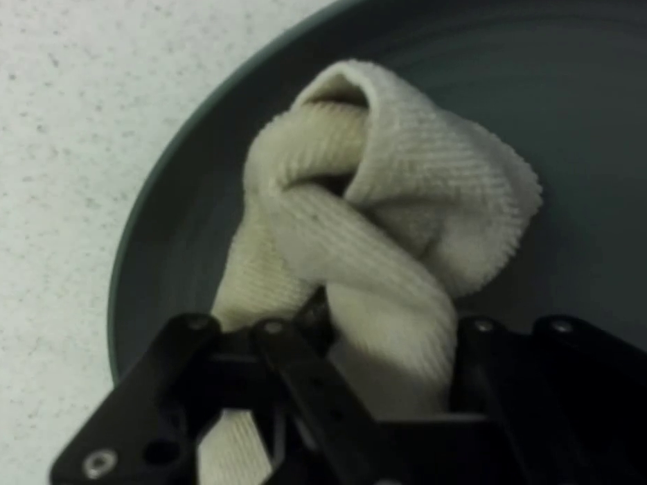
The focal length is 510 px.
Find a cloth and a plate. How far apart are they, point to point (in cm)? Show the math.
Cloth: at (410, 188), depth ≈ 12.3 cm
Plate: at (618, 145), depth ≈ 14.9 cm
Offset across the image ≈ 7.0 cm
Depth offset = 14.9 - 12.3 = 2.6 cm
Straight-line distance = √(offset across the image² + depth offset²) = √(7.0² + 2.6²) = 7.5 cm
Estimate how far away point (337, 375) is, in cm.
9.9
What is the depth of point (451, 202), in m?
0.129
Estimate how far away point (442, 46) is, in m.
0.146
